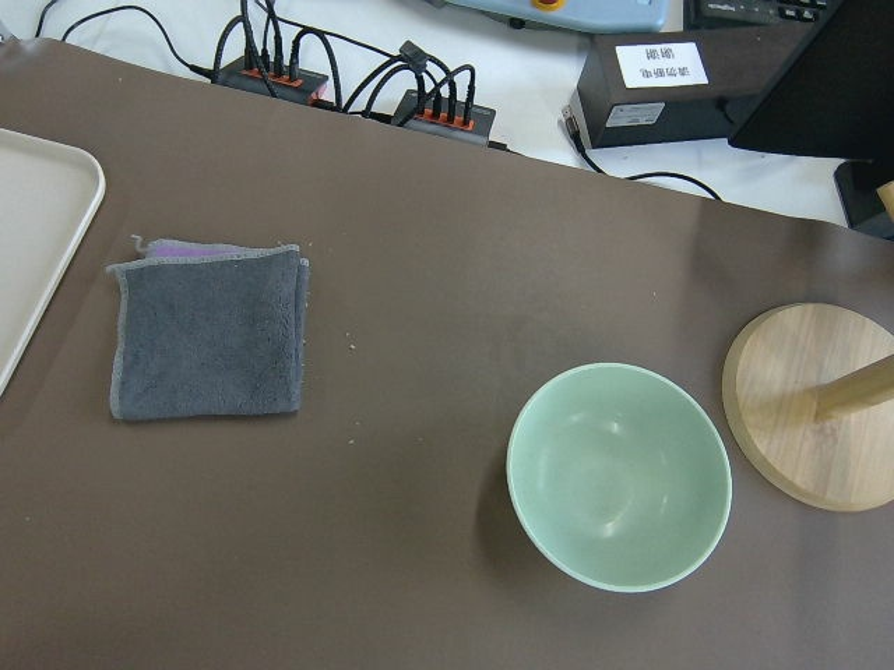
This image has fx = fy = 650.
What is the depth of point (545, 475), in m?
0.42
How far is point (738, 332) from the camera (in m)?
0.48
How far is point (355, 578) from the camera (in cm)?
40.6
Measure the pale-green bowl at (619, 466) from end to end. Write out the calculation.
Real span ≈ 13.2 cm
Edge pixels: (619, 365), (619, 591)
Apparent span = 591 − 365 = 226 px
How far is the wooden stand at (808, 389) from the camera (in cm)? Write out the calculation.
Real span ≈ 14.3 cm
Edge pixels: (808, 304), (808, 503)
Apparent span = 503 − 304 = 199 px
Depth = focal length × real span / apparent span = 650 × 14.3 / 199 = 46.7 cm
